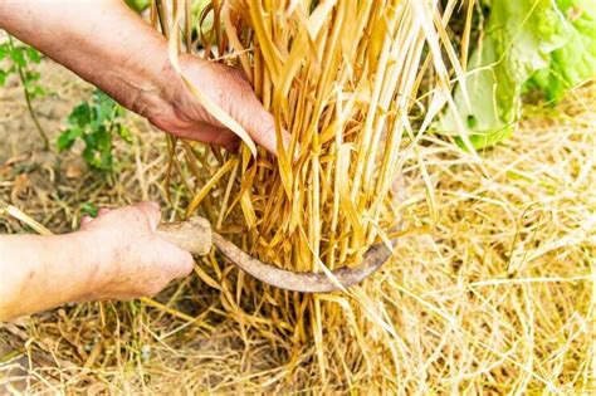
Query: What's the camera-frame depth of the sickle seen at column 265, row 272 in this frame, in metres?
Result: 1.2 m.
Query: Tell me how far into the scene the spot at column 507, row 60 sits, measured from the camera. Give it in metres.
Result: 1.4 m.
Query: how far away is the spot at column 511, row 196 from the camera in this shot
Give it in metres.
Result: 1.5 m.
